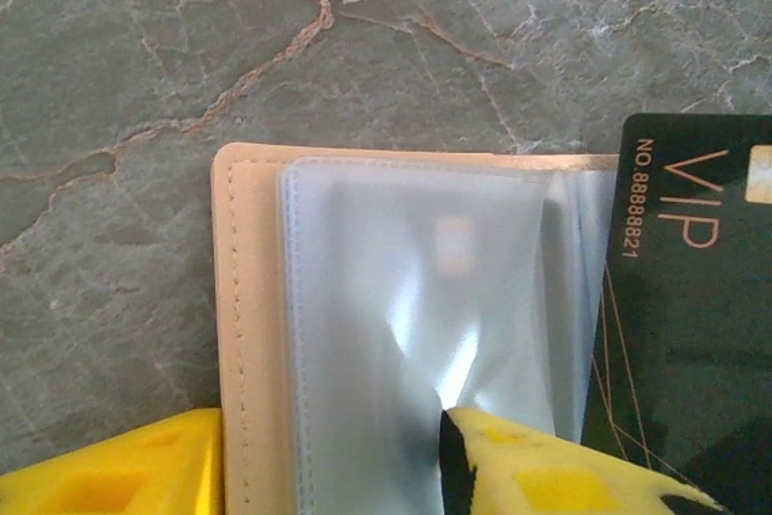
- For avoiding the beige leather-like card holder at 244,362, which lateral direction is correct for the gripper?
A) right
B) left
- A) right
- If you use the dark plastic VIP credit card at 684,321 as a reference, is the beige leather-like card holder at 244,362 on the left or the right in the photo?
A) right
B) left
- B) left
- Down or up in the image: which way moves the gripper away from the dark plastic VIP credit card at 684,321?
A) up
B) down
- B) down
